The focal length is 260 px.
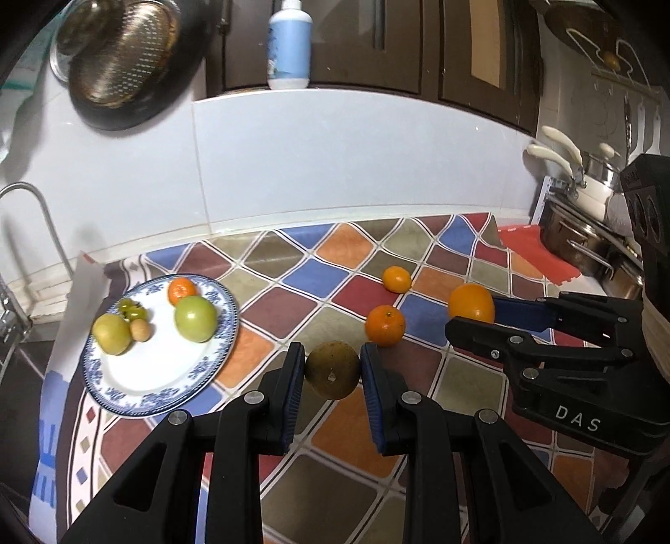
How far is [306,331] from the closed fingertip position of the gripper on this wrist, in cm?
14.1

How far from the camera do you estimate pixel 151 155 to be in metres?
0.258

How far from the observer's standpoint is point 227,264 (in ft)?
1.163

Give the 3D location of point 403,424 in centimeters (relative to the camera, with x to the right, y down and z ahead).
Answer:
(2.2, 4.4, 7.0)

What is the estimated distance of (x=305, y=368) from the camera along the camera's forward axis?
4.58 inches

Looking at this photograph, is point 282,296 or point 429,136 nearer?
point 282,296

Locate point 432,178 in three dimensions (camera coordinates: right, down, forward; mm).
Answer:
(175, -185, 396)

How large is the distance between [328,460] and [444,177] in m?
0.450

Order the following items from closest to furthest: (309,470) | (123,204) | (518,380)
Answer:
(518,380) < (309,470) < (123,204)

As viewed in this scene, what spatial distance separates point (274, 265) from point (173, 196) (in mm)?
187

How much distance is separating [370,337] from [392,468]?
12.7 cm

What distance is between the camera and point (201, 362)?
0.218 metres

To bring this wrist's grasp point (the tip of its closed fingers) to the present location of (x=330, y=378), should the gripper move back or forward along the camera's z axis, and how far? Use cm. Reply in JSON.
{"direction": "back", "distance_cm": 2.3}

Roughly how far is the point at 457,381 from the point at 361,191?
30.2 centimetres

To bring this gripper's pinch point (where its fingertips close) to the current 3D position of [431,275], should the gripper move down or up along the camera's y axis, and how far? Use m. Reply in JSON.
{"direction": "up", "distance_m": 0.048}

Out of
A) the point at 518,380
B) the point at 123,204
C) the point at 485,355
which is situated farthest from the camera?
the point at 123,204

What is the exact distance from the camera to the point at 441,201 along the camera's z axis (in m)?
0.431

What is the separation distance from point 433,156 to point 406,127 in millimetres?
75

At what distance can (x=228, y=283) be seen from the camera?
32.9cm

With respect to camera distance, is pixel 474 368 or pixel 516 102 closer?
pixel 474 368

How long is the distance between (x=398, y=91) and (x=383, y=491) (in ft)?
1.757

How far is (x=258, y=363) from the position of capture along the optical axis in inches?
9.19

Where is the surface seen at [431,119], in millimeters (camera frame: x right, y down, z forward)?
(159, -264, 328)

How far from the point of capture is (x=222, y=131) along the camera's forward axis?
10.80 inches

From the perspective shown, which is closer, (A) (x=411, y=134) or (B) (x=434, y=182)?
(A) (x=411, y=134)

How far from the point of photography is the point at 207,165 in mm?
296

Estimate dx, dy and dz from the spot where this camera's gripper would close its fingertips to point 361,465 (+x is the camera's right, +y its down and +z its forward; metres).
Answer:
(0.022, 0.102, 0.028)
